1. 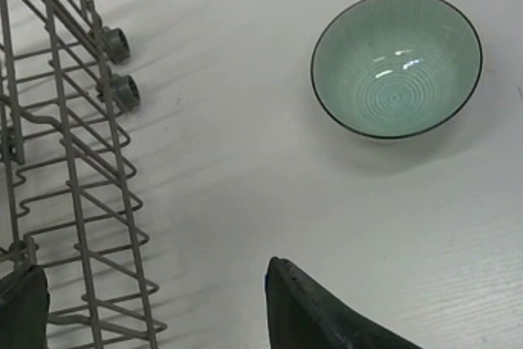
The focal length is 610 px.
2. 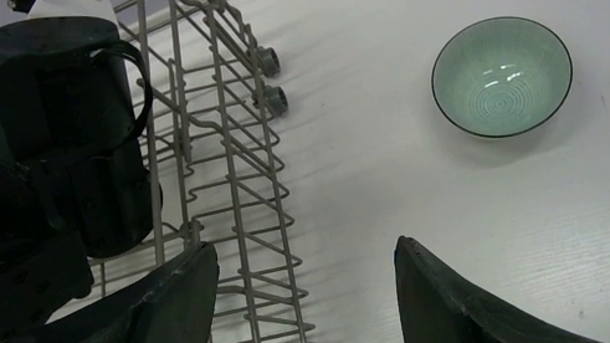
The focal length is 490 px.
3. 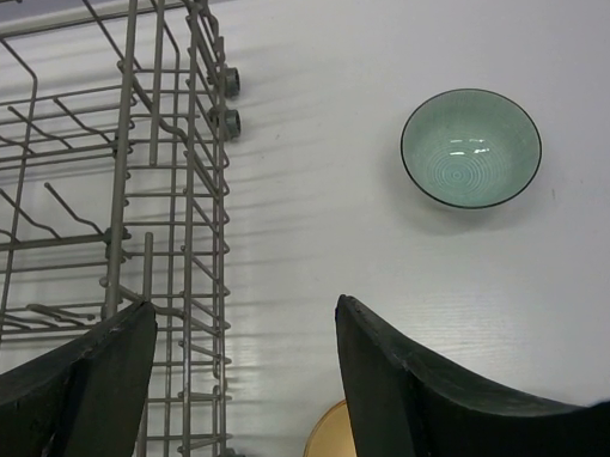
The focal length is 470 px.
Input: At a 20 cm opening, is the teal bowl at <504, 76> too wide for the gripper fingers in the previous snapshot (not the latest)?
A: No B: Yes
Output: A: No
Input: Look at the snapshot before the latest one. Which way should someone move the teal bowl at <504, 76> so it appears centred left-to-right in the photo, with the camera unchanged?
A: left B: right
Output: A: left
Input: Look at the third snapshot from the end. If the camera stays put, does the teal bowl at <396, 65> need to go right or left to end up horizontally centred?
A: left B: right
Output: A: left
